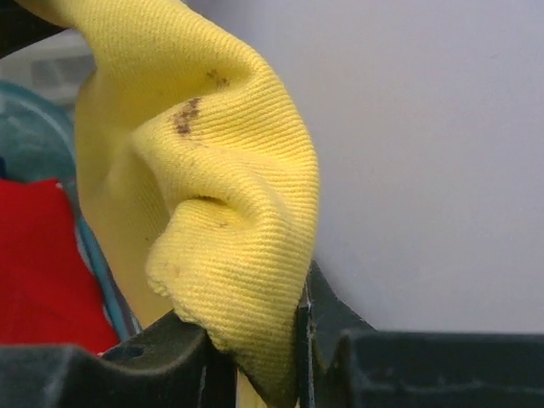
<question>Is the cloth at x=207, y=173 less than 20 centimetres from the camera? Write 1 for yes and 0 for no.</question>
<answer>1</answer>
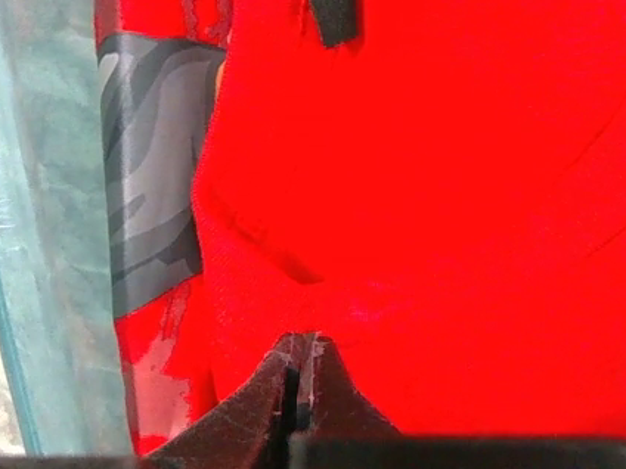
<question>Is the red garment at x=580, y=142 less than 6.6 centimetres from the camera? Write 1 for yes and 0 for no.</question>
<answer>0</answer>
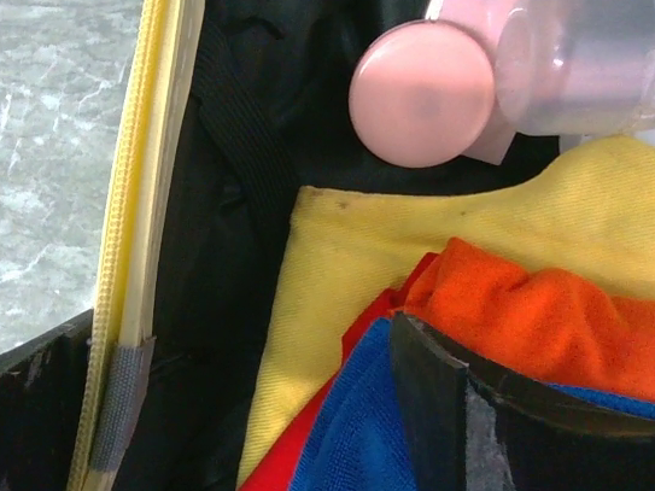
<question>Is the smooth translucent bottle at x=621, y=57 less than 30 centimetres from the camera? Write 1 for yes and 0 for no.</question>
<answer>1</answer>
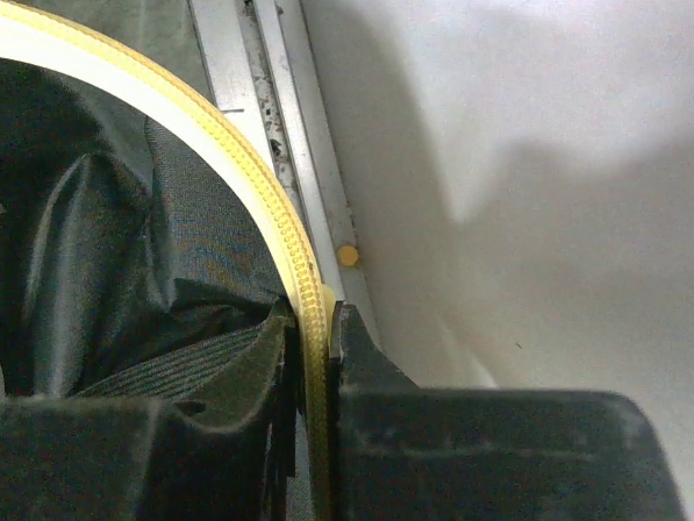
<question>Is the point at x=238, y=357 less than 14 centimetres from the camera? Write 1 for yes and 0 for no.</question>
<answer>1</answer>
